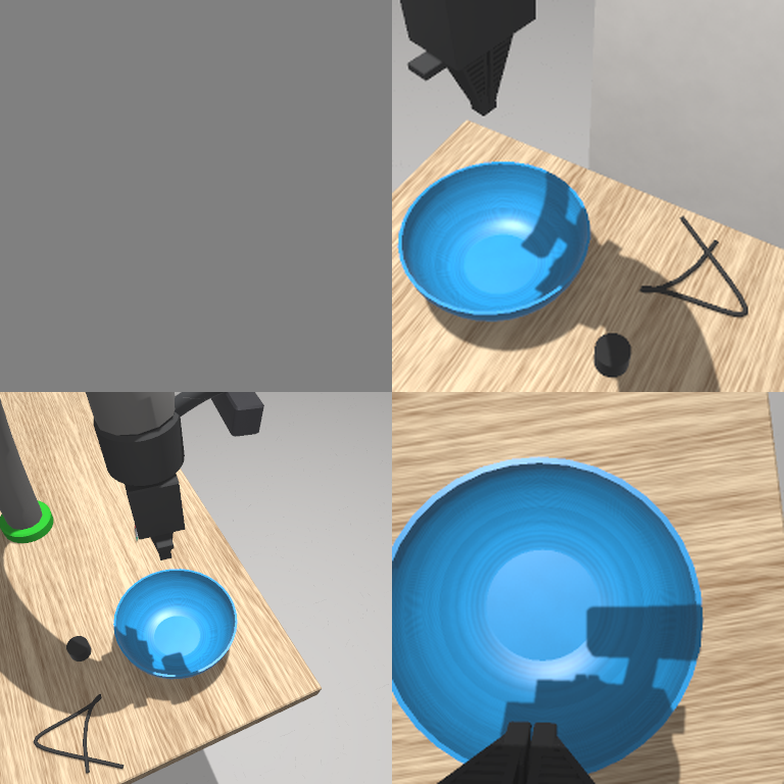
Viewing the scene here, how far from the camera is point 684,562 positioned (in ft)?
1.006

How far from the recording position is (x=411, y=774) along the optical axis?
14.59 inches

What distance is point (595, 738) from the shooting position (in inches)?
13.25

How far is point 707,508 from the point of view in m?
0.358

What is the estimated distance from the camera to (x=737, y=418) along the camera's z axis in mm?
352

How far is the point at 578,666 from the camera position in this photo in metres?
0.362
